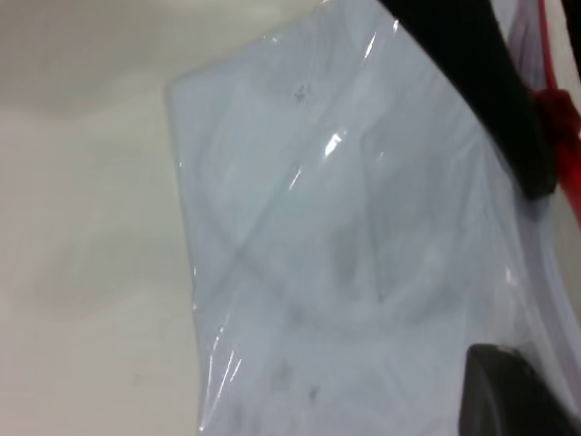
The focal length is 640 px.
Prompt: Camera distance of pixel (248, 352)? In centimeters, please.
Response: 30.8 centimeters

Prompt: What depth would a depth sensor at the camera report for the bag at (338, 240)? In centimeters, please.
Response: 31.1 centimeters

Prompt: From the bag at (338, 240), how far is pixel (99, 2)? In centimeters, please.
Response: 27.2 centimeters

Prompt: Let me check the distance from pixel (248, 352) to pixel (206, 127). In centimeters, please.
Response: 13.7 centimeters

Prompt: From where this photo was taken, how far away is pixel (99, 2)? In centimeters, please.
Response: 45.8 centimeters

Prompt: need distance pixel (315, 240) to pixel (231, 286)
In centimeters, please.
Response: 4.9 centimeters

